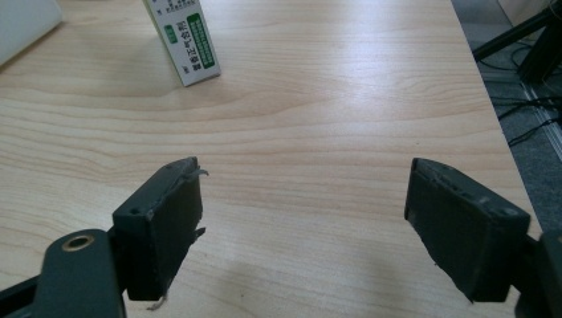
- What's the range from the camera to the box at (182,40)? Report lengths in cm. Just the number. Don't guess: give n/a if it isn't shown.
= 18.1
